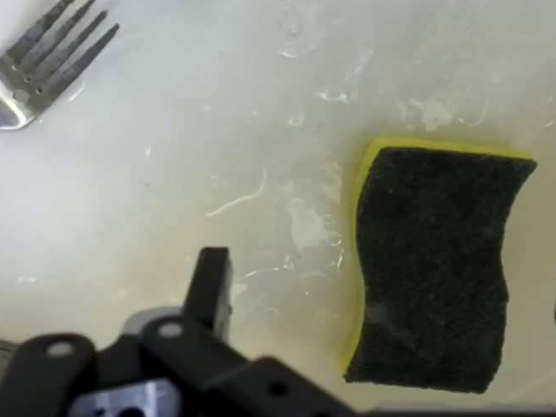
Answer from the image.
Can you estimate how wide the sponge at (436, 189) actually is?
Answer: I'd put it at 3 inches.
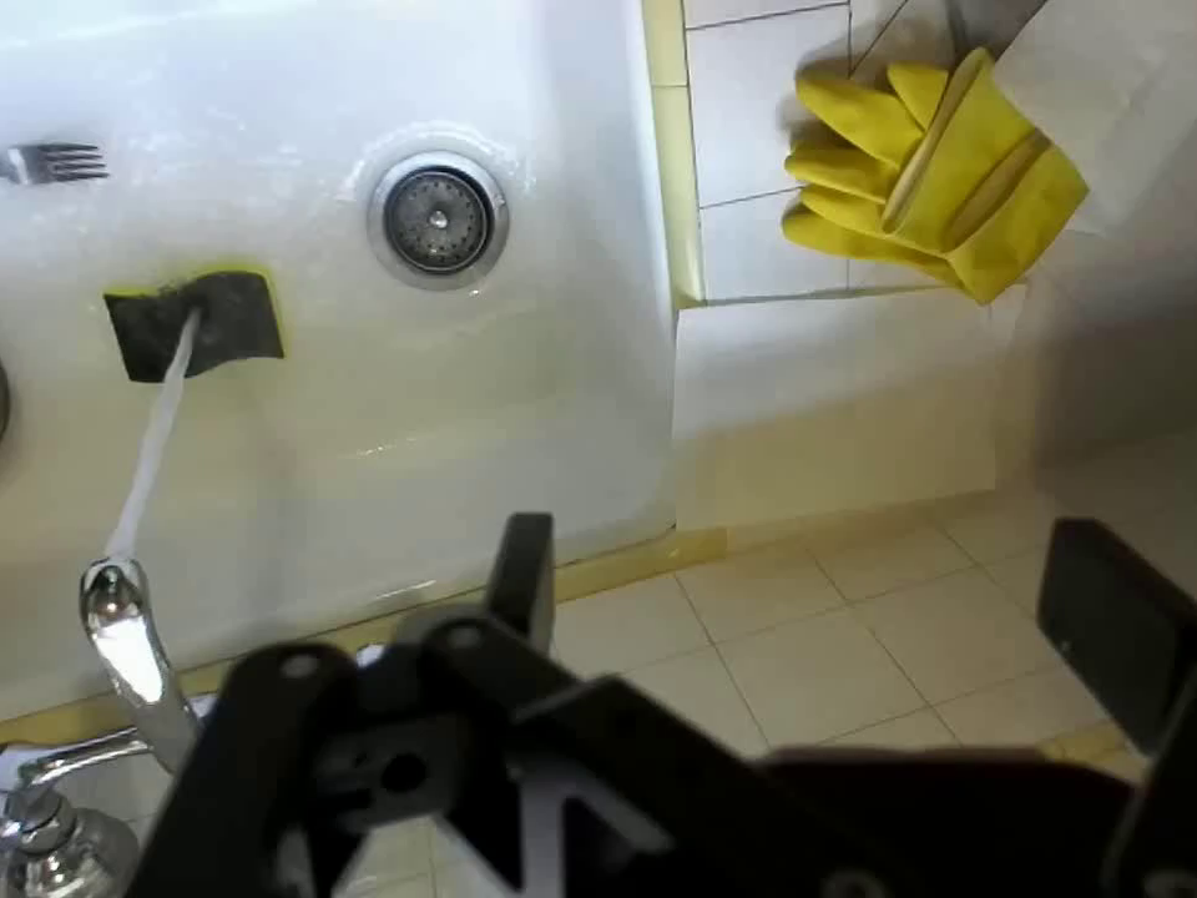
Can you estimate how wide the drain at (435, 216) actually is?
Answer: I'd put it at 4 inches.
